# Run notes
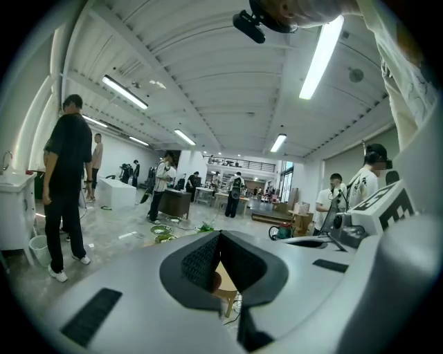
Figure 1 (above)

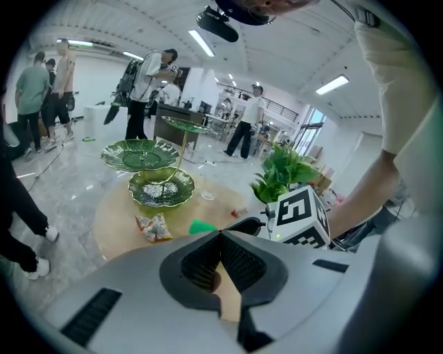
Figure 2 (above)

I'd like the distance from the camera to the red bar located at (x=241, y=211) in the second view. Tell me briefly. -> Roughly 1.4 ft from the viewpoint.
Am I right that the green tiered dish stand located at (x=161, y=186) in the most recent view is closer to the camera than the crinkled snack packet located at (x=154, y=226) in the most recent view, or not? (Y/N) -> N
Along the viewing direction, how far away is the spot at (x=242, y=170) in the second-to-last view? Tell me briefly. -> 17.0 ft.
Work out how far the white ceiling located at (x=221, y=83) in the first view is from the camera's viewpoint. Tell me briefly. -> Its depth is about 4.8 ft.
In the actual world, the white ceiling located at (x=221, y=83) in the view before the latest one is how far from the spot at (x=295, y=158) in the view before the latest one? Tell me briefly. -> 13.4 ft
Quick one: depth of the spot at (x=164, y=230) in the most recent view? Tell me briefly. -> 0.8 ft.
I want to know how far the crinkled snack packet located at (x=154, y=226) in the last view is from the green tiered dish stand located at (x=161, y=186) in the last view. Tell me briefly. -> Roughly 0.6 ft.
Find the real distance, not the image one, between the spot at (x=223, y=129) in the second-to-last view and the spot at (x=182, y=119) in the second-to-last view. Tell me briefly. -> 4.3 ft
